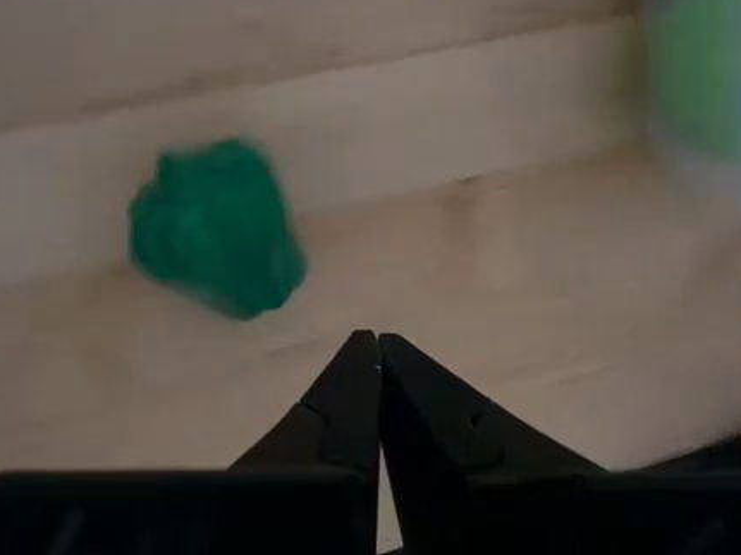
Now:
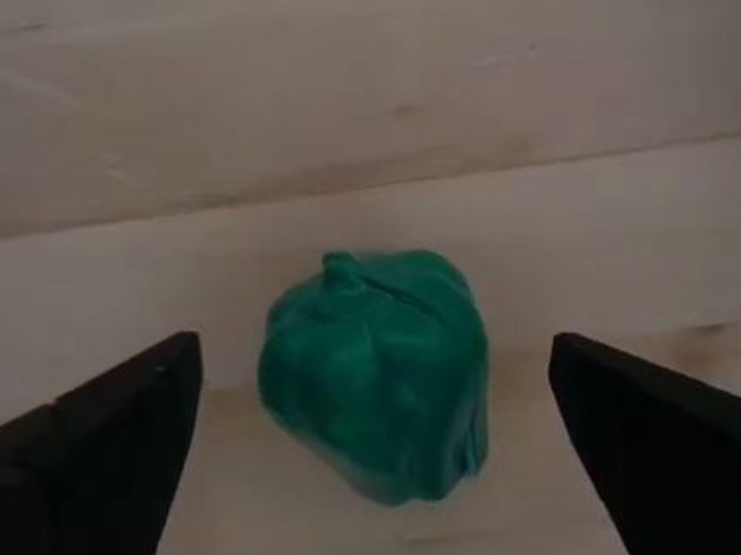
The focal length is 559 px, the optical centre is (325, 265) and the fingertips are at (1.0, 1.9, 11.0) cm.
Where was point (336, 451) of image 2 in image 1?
[194, 285]
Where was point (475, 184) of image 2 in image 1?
[297, 85]
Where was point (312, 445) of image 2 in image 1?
[174, 285]
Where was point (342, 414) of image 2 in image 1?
[193, 262]
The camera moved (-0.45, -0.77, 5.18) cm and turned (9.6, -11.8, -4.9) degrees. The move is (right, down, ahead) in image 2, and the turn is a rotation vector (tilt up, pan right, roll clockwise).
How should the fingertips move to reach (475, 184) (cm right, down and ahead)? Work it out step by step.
Match in image 1: (297, 85)
Lens distortion: small
Corrected for the turn = (297, 85) rotated by (-9.6, 11.8, 4.9) degrees = (423, 186)
Shift in x = 423 - 475 = -52 px
Pixels from centre = 423 - 325 = 98 px
Depth = (focal length * move right - pixels from centre * move ahead) / shift = (559 * (-0.45) - 98 * 5.18) / (-52) = (-251.55 - 507.64) / (-52) = -759.19 / (-52) = 14.6 cm
Right of the camera = (x - centre x) * depth / focal length = (475 - 325) * 14.6 / 559 = 3.9 cm
Down from the camera = (y - centre y) * depth / focal length = (184 - 265) * 14.6 / 559 = -2.1 cm
From the fingertips = (right, down, depth) - fingertips = (3.9, -2.1, 14.6) - (1.0, 1.9, 11.0) = (2.9, -4.0, 3.6) cm
If I closed now, would that point be between the fingertips? no
